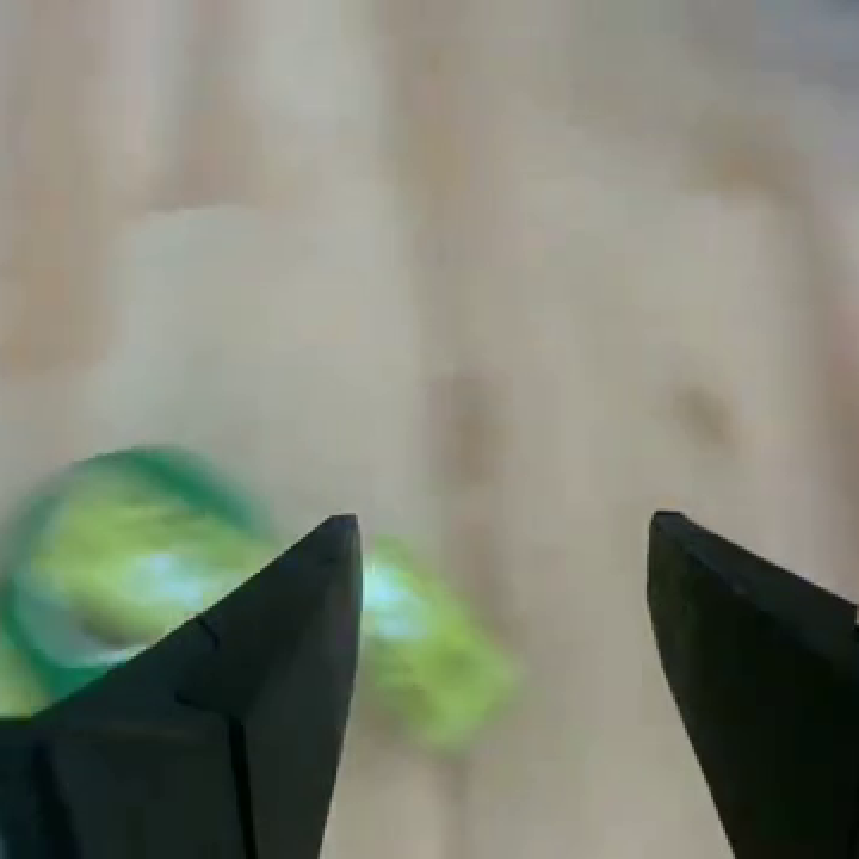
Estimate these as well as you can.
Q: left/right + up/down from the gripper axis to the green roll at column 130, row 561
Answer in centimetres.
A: Left by 8.3 cm / down by 3.4 cm
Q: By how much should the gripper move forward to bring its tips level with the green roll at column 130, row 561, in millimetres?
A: ~58 mm
